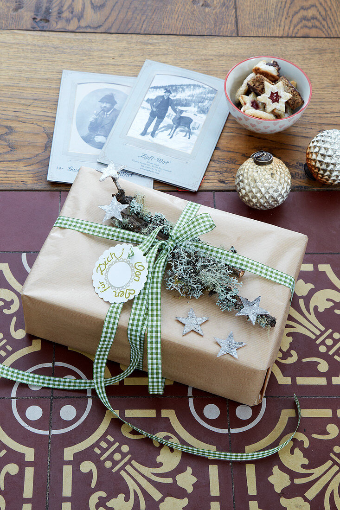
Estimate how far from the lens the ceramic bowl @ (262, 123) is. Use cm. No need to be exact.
94
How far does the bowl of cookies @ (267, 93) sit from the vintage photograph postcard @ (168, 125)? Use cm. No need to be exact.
15
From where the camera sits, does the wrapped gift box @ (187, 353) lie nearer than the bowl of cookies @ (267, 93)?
yes
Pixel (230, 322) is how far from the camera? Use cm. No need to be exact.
81
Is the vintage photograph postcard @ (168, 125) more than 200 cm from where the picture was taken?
no
